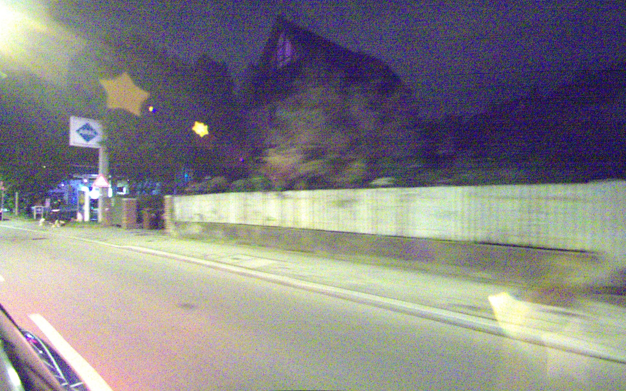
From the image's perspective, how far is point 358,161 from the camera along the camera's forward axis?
26.4 ft

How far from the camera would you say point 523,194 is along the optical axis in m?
5.09

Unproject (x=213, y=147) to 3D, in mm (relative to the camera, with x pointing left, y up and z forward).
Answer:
(8496, 4120, 29187)

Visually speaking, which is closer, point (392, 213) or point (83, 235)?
point (392, 213)

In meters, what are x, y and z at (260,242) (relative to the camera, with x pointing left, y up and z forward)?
(1.37, -1.32, 9.20)

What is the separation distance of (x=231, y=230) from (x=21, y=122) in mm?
35178

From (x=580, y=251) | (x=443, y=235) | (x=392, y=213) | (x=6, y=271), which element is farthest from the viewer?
(x=6, y=271)

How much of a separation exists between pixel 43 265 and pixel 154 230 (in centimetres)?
919

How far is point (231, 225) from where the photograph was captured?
10025mm

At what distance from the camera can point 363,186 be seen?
714cm

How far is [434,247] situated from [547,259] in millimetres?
1659

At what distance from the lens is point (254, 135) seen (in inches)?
1247

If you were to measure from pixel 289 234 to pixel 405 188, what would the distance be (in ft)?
10.4

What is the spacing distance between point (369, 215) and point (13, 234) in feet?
61.6

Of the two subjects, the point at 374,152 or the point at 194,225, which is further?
the point at 194,225

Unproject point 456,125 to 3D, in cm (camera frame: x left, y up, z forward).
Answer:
(-1297, 583, 2839)

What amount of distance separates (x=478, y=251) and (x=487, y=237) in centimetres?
27

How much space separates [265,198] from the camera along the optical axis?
9.15m

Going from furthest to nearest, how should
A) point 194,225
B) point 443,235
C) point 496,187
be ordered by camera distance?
point 194,225
point 443,235
point 496,187

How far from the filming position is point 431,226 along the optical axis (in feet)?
19.9

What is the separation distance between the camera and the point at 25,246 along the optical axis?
11440 mm

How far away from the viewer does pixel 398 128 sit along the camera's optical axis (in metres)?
8.10

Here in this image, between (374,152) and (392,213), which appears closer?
(392,213)
